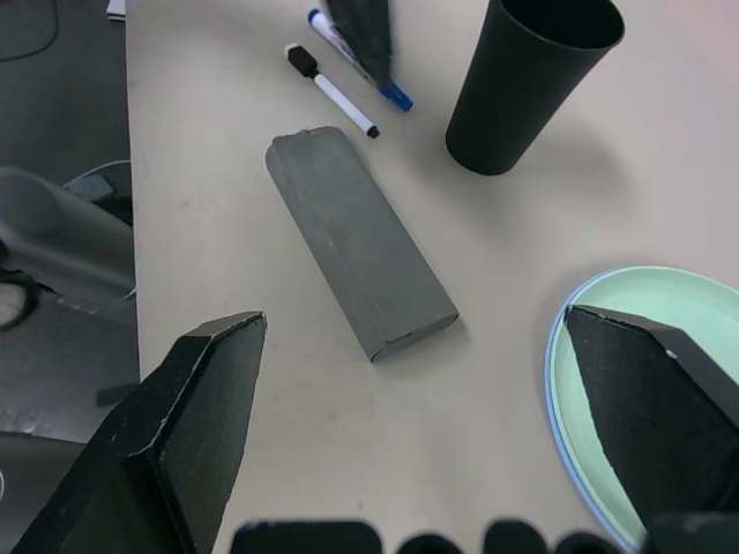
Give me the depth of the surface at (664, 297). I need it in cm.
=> Around 29.3 cm.
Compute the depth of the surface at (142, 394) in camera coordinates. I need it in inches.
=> Approximately 2.6 in.
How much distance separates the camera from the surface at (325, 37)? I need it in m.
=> Maybe 0.375 m.
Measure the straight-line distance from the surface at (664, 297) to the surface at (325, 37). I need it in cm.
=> Looks like 32.4 cm.
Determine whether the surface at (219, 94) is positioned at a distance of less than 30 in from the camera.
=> Yes
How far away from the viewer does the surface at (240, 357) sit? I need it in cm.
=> About 8.8 cm from the camera.
